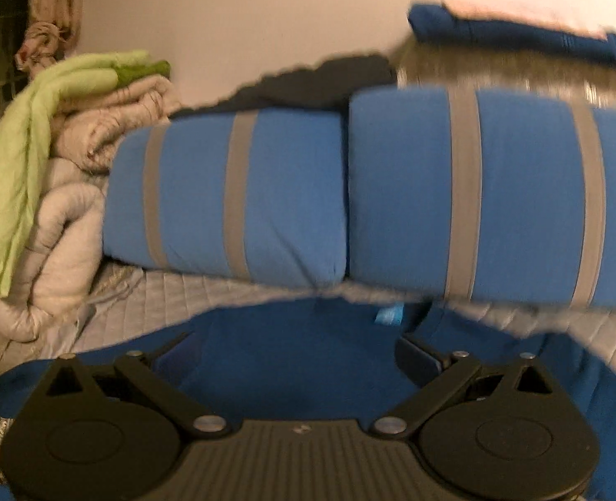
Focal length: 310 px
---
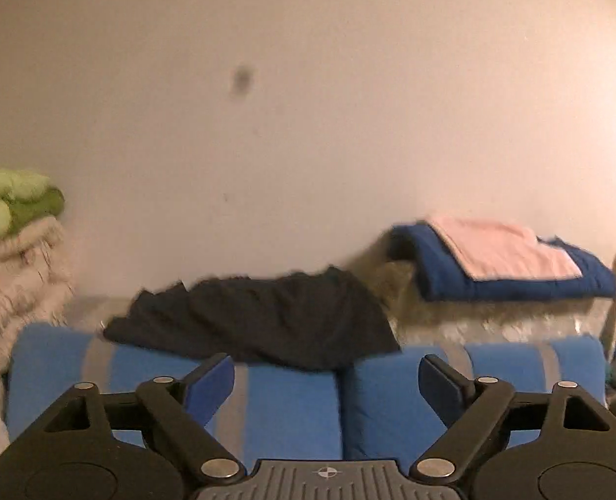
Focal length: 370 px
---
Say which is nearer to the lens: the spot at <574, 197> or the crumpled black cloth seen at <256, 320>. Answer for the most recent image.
crumpled black cloth seen at <256, 320>
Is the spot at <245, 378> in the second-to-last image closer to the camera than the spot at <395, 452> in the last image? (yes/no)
Yes
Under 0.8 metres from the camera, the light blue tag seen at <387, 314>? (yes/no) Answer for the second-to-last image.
Yes
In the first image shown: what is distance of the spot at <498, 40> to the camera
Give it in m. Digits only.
0.336
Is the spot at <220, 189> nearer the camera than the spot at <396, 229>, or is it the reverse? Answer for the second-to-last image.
spot at <396, 229>
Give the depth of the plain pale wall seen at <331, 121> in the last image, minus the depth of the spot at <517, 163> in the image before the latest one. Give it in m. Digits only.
0.425
